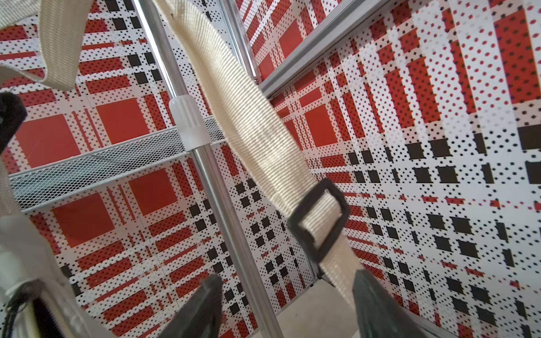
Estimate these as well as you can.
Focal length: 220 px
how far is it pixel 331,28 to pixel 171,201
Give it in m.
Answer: 0.426
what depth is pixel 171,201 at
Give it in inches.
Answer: 19.2
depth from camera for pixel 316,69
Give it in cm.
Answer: 37.4
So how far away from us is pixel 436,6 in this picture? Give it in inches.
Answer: 8.1
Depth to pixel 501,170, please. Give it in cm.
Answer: 21.5
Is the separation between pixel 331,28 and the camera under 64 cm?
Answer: Yes.
